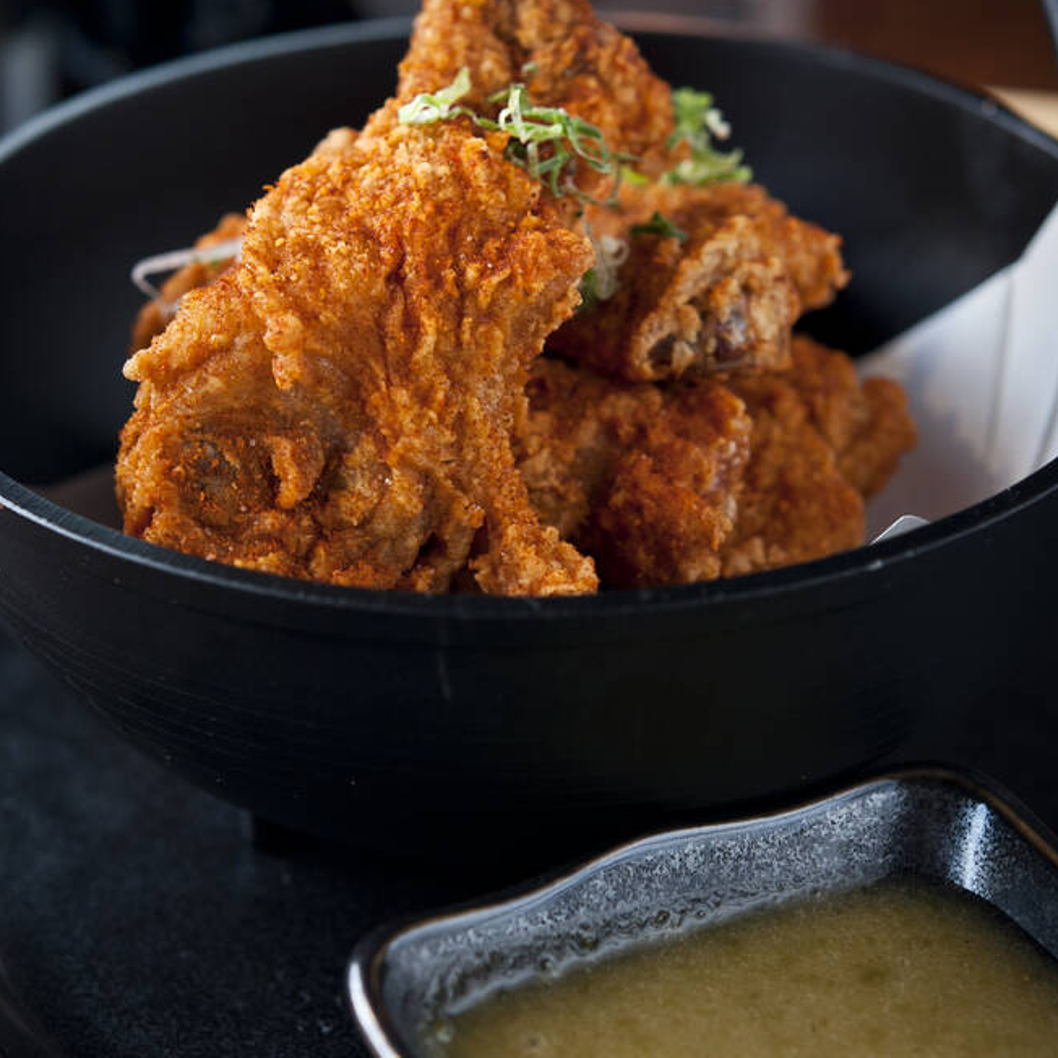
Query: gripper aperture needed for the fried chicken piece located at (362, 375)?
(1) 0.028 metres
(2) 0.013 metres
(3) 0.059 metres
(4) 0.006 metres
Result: 3
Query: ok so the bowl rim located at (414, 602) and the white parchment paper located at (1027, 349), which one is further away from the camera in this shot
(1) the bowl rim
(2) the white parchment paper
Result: 2
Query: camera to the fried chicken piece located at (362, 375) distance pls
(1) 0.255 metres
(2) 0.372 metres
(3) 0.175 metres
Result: 2
